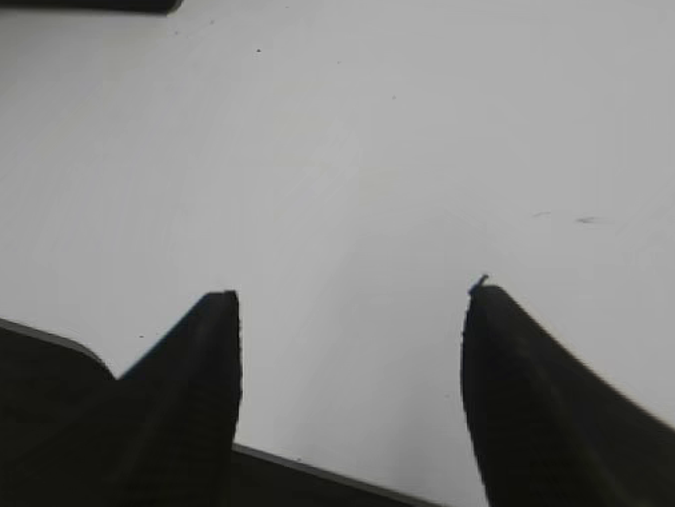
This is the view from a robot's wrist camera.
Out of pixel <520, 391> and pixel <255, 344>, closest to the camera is pixel <520, 391>.
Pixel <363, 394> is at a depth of 32 cm.
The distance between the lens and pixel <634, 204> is 38 cm.
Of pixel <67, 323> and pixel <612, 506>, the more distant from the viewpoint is pixel <67, 323>.
